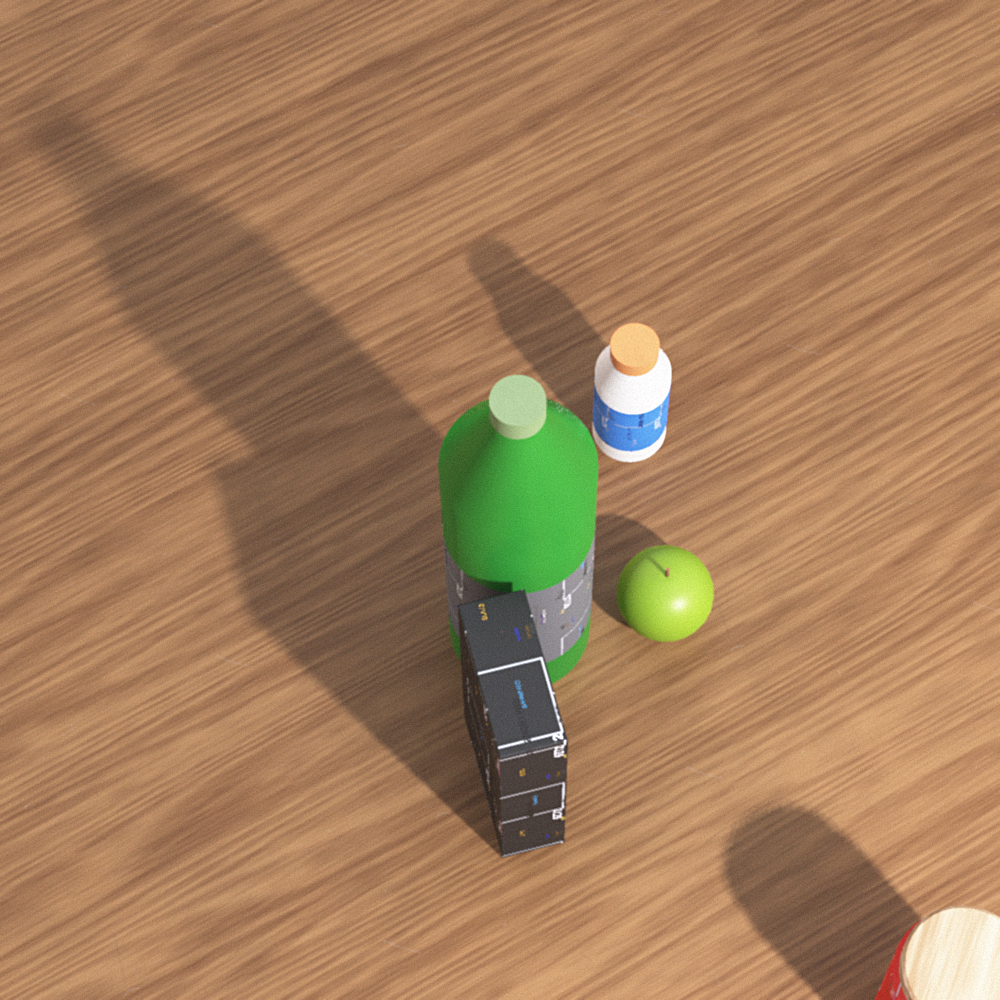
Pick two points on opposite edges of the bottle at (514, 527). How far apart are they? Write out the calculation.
Physical size ≈ 8.5 cm
Endpoints: (442, 524), (594, 532)
Size in pixels = √((594 - 442)² + (532 - 524)²) = 152 px
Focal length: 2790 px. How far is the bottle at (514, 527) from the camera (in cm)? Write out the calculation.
Distance = focal length × physical size / size in pixels = 2790 × 8.5 / 152 = 156.0 cm
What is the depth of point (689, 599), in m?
1.697
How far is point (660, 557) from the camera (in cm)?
170.6
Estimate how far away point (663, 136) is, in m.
1.894
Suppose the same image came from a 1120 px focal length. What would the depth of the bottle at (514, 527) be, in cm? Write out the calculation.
Distance = focal length × physical size / size in pixels = 1120 × 8.5 / 152 = 62.6 cm
